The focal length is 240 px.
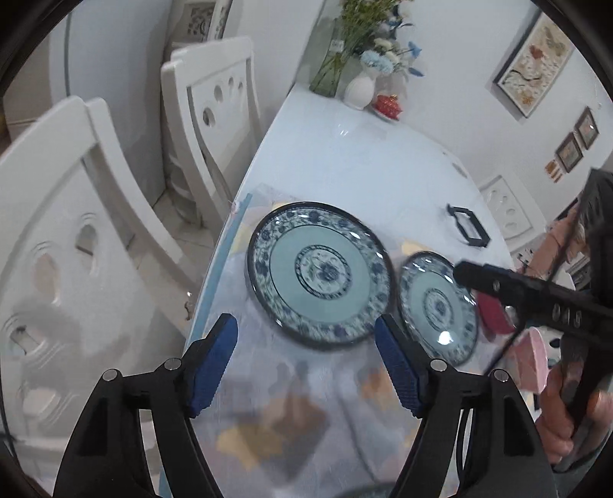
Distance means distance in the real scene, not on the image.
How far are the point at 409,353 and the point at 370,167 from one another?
44.2 cm

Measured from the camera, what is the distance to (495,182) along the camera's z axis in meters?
0.698

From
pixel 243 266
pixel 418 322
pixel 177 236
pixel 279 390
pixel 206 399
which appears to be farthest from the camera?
pixel 177 236

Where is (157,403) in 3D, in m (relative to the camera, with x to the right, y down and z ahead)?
(-0.045, 0.046, 0.052)

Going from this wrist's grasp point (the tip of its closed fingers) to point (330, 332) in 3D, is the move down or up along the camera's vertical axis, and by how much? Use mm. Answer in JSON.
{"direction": "down", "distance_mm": 40}

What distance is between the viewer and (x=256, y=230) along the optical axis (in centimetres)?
23.9

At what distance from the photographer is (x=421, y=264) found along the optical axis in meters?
0.308

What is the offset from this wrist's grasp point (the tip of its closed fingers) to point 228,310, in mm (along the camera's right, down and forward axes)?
(-68, 15, 72)

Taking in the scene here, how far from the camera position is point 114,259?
0.204 m

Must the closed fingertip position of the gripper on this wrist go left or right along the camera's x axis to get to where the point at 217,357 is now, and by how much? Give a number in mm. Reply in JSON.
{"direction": "left", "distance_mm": 35}

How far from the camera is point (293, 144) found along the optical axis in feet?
1.331

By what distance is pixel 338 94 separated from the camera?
0.665 m

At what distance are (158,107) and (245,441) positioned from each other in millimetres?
1103

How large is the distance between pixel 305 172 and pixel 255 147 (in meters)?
0.324

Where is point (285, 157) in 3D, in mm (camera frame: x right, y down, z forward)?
(-32, -167, 374)

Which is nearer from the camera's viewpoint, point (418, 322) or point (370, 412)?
point (370, 412)

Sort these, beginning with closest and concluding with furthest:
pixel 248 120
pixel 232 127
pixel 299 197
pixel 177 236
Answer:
pixel 299 197
pixel 232 127
pixel 248 120
pixel 177 236

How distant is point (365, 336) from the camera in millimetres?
225

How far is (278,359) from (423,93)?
0.963 metres

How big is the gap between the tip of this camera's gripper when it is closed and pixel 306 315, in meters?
0.098

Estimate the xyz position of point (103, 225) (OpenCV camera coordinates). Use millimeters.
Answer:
(-214, -33, 182)

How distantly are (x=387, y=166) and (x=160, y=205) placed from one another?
112.4cm

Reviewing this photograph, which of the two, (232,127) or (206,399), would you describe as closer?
(206,399)

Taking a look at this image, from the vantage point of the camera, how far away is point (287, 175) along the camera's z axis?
0.348 metres

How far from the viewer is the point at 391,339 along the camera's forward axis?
91 mm

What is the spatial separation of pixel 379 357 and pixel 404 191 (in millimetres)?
350

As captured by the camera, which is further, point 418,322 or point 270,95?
point 270,95
